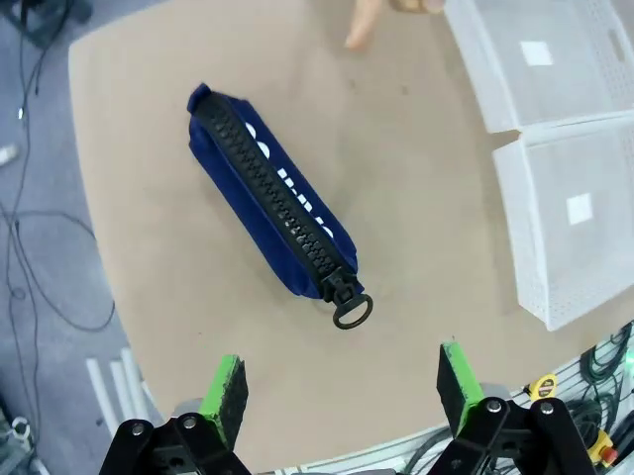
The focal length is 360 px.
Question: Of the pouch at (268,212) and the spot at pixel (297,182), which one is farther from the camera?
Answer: The spot at pixel (297,182).

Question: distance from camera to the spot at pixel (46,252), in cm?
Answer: 117.4 cm.

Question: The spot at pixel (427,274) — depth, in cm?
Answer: 38.3 cm.

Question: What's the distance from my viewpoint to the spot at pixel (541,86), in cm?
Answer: 37.1 cm.

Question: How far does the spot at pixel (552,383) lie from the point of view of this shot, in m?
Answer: 0.535 m.

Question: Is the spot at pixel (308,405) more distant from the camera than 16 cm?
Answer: Yes.

